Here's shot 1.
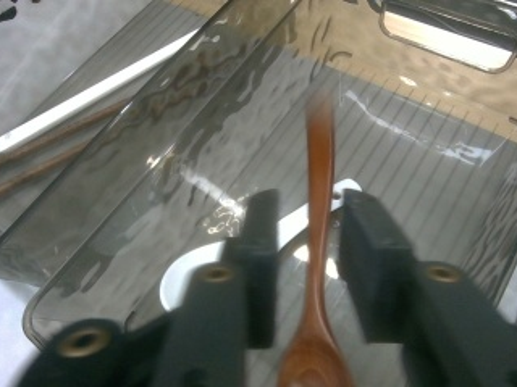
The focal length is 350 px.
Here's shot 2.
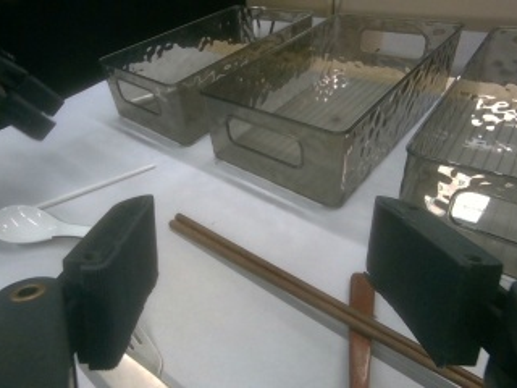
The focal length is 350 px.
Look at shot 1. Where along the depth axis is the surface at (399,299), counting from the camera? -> 7.0 cm
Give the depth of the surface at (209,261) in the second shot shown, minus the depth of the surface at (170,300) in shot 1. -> 8.4 cm
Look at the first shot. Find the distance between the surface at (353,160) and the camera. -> 23.5 cm
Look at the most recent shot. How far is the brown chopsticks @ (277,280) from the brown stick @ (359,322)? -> 5.9 cm
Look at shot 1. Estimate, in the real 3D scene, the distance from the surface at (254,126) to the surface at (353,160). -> 7.5 cm
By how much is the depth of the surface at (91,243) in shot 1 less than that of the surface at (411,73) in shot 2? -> 15.3 cm
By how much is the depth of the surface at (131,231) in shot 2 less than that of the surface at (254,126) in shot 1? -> 18.0 cm
